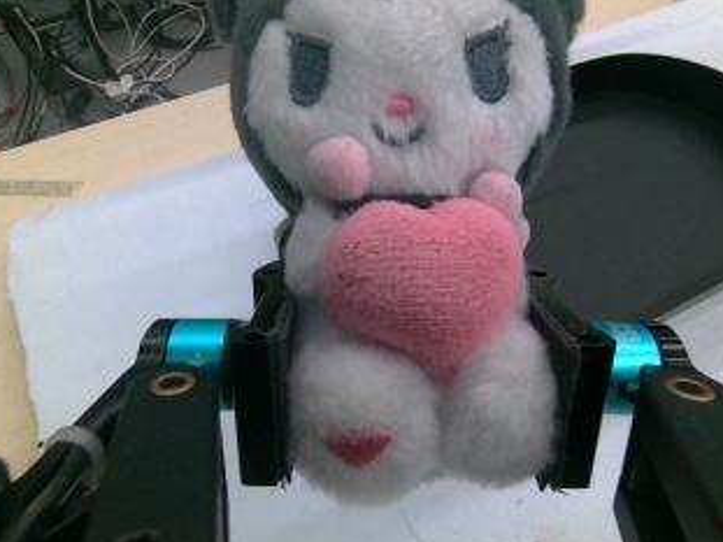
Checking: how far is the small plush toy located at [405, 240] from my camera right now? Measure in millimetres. Approximately 59 mm
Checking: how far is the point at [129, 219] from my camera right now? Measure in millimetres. Approximately 282 mm
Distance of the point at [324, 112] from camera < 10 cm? Yep
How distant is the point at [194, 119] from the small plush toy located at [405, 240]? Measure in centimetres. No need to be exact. Approximately 33 cm
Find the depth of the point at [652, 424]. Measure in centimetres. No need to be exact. Approximately 7 cm
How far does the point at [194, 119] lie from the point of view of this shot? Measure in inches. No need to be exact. Approximately 14 in
